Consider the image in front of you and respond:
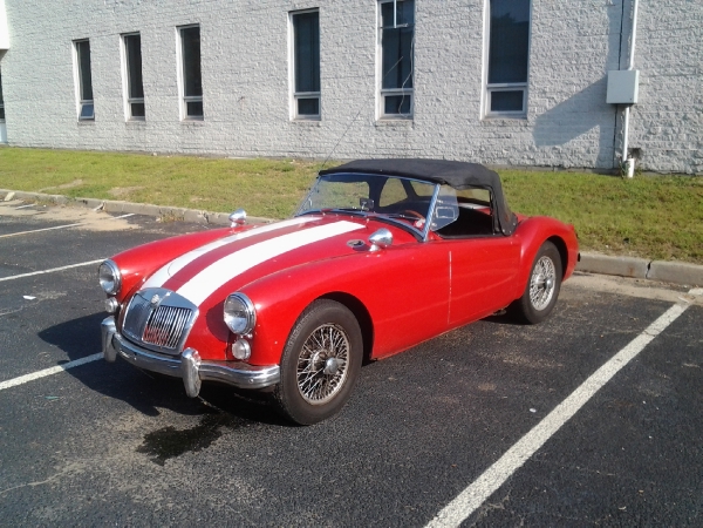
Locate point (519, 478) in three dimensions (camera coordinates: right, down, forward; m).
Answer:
(0.80, 1.02, 3.39)

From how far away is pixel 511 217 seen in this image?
5.74 m

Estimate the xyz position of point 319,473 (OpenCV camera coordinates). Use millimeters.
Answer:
(-157, 1019, 3453)

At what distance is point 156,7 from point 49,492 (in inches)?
674

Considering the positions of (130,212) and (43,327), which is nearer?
(43,327)

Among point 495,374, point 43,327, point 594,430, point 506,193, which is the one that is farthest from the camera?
point 506,193

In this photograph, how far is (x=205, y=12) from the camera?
17.1 metres

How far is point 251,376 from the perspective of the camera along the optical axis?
3646mm

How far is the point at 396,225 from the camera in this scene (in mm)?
4922

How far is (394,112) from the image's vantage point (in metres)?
14.5

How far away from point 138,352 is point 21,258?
214 inches

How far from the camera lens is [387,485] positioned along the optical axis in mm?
3330

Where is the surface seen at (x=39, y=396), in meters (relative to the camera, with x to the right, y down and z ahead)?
(-1.95, 0.82, 4.43)

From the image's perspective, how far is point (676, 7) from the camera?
1072 cm

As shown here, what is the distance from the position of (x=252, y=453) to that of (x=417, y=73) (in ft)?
36.9

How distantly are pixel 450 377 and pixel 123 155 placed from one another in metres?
16.3

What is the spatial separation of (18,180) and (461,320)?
1473 cm

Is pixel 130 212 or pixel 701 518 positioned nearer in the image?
pixel 701 518

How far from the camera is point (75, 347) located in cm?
534

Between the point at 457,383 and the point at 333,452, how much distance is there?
1245mm

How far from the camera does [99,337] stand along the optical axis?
5605 mm

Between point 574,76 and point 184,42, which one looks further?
point 184,42

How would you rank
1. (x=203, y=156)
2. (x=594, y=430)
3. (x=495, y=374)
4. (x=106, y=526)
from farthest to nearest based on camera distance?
(x=203, y=156) → (x=495, y=374) → (x=594, y=430) → (x=106, y=526)
